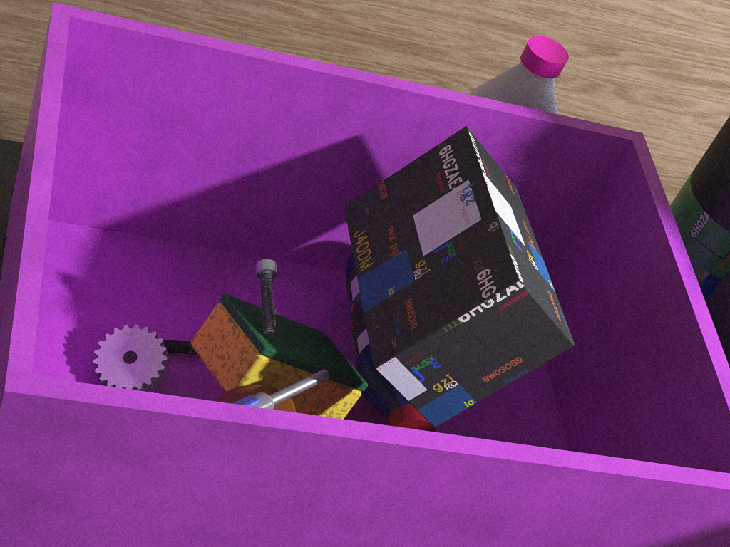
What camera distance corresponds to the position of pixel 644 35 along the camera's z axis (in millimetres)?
1344

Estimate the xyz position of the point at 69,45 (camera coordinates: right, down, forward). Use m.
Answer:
(-0.179, -0.138, 0.805)

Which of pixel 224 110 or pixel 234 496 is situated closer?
pixel 234 496

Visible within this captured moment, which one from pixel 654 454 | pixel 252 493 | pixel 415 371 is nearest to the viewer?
pixel 252 493

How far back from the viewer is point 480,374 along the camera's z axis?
2.463 ft

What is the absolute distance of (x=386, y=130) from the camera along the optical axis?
87.6cm

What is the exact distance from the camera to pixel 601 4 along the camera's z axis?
1.311m

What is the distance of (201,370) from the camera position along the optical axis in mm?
856

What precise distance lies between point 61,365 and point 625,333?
0.360 meters

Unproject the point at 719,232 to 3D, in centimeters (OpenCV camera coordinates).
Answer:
(23.8, -2.8, 89.4)

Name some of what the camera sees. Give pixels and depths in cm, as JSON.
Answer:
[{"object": "gear", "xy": [127, 351], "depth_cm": 81.8}, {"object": "bolt", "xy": [266, 278], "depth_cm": 79.6}]

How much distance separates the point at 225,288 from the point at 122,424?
1.018 feet

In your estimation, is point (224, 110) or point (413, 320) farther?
point (224, 110)

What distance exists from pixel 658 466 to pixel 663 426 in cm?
11.7

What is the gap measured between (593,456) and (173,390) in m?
0.285

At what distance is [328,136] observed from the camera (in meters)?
0.874

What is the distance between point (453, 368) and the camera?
746mm

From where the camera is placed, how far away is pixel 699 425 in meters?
0.765
